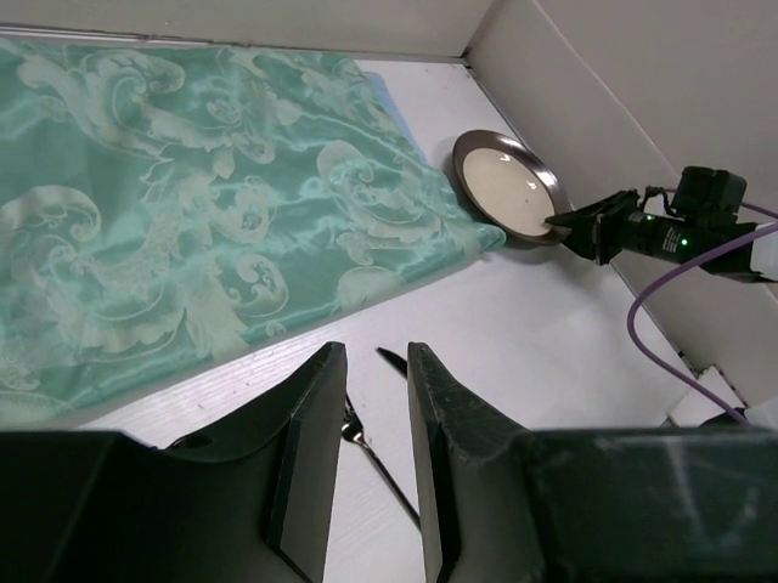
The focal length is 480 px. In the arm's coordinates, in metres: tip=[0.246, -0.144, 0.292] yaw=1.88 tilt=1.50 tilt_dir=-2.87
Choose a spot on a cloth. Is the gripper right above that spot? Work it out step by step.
Cloth: pixel (207, 201)
Spot straight below the gripper: (224, 509)
Error right in the image ≈ -0.072 m
Error up in the image ≈ 0.280 m
Image right, in the arm's axes = (cos(yaw), sin(yaw)) = (cos(1.88), sin(1.88)) = (-0.304, 0.953)
Image up, in the arm's axes = (-sin(yaw), cos(yaw)) = (-0.953, -0.304)
Move = error right × image right + error up × image up = -0.072 × (-0.304, 0.953) + 0.280 × (-0.953, -0.304) = (-0.245, -0.154) m
Goal = tip + move = (0.246, -0.144) + (-0.245, -0.154) = (0.001, -0.298) m
Distance to move = √((-0.245)² + (-0.154)²) = 0.289 m
Lined up (within 0.02 m)? 0.289 ≥ 0.02, so no
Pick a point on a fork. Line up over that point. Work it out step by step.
Fork: pixel (353, 430)
Spot straight below the gripper: (224, 509)
Error right in the image ≈ 0.103 m
Error up in the image ≈ 0.076 m
Image right, in the arm's axes = (cos(yaw), sin(yaw)) = (cos(1.88), sin(1.88)) = (-0.304, 0.953)
Image up, in the arm's axes = (-sin(yaw), cos(yaw)) = (-0.953, -0.304)
Move = error right × image right + error up × image up = 0.103 × (-0.304, 0.953) + 0.076 × (-0.953, -0.304) = (-0.104, 0.075) m
Goal = tip + move = (0.246, -0.144) + (-0.104, 0.075) = (0.142, -0.069) m
Distance to move = √((-0.104)² + 0.075²) = 0.128 m
Lined up to begin with (within 0.02 m)? 0.128 ≥ 0.02, so no
